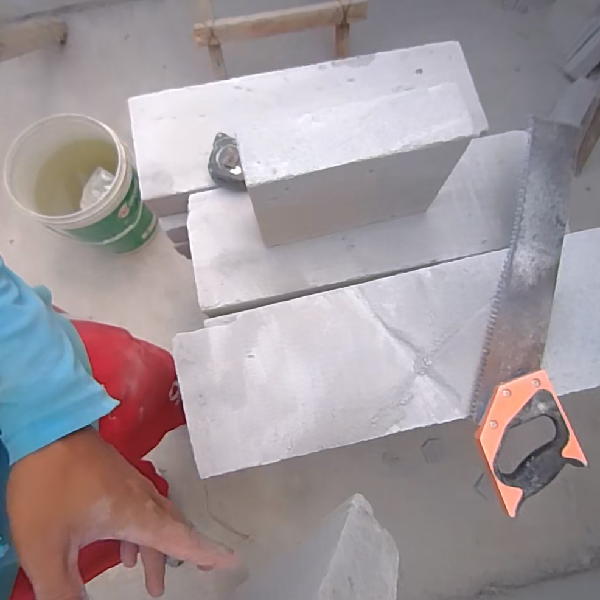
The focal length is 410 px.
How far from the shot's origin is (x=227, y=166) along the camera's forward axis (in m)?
0.631

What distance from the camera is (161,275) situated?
1.358 m

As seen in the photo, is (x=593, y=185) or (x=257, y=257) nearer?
(x=257, y=257)

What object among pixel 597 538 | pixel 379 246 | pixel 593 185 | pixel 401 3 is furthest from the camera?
pixel 401 3

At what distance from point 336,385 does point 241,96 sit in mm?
519

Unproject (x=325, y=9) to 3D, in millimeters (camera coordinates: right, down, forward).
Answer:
(75, -871, 1204)

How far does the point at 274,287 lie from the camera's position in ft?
2.046

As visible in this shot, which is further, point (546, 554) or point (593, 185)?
point (593, 185)

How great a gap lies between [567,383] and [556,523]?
972 millimetres

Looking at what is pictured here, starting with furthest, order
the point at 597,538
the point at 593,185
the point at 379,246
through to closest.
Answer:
1. the point at 593,185
2. the point at 597,538
3. the point at 379,246

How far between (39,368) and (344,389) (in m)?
0.348

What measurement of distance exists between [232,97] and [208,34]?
2.309 feet

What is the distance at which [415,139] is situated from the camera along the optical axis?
0.457 metres

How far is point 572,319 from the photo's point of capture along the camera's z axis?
525 millimetres

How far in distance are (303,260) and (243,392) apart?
223mm

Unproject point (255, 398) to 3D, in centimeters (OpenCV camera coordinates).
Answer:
(-5.8, 12.8, 53.4)

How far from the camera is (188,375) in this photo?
1.762ft

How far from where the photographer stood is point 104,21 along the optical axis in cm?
148.3

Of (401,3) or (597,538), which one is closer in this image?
(597,538)

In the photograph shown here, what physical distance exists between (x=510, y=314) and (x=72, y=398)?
1.618 feet

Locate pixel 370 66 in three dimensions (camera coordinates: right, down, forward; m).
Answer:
(0.123, -0.407, 0.702)

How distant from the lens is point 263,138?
0.461 meters

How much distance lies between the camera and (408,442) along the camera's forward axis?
4.026 ft
